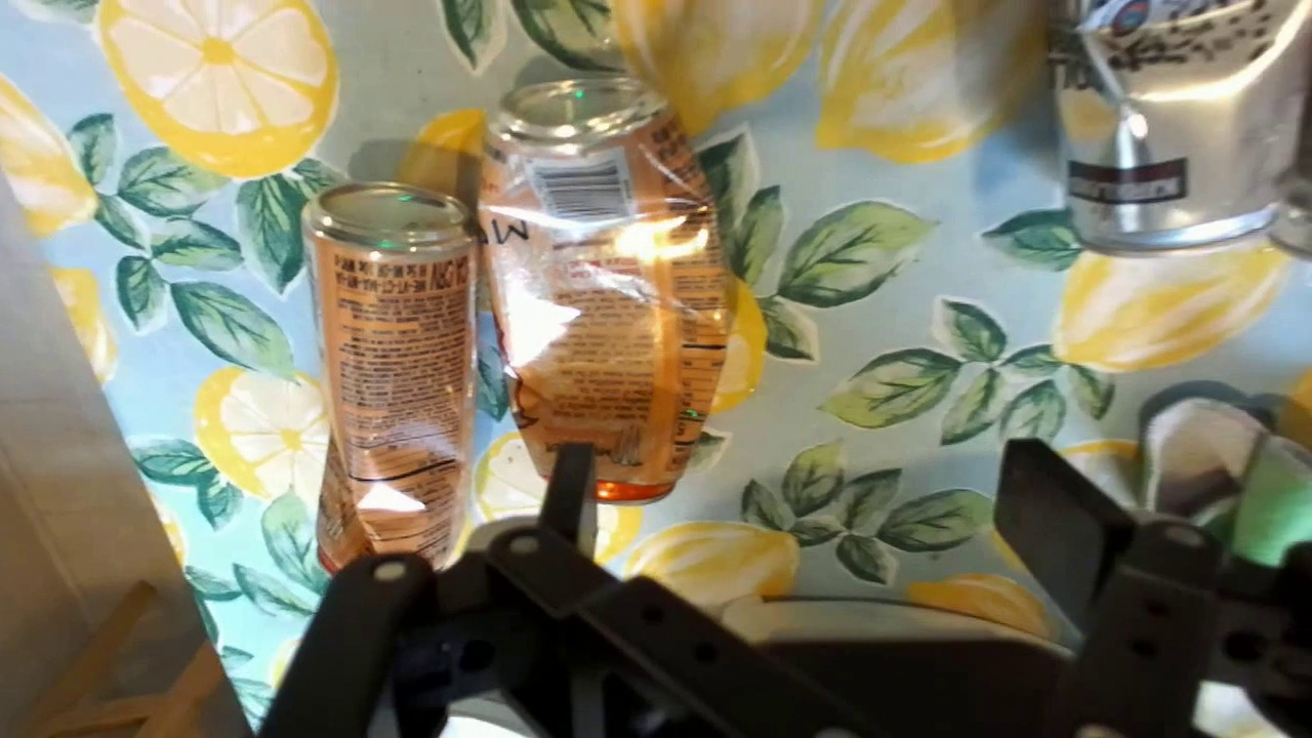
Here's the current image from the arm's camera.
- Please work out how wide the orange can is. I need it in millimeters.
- 83 millimetres
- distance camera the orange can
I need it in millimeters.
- 253 millimetres
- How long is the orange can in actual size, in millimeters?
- 149 millimetres
